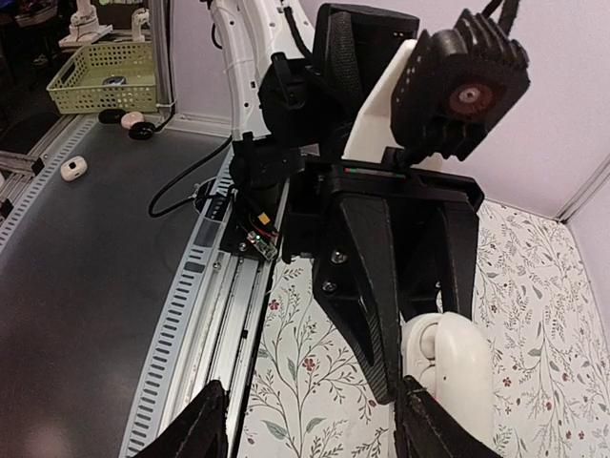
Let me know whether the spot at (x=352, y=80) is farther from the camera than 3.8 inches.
Yes.
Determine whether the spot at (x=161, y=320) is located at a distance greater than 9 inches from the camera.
Yes.
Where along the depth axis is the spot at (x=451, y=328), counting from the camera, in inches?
Approximately 4 inches.
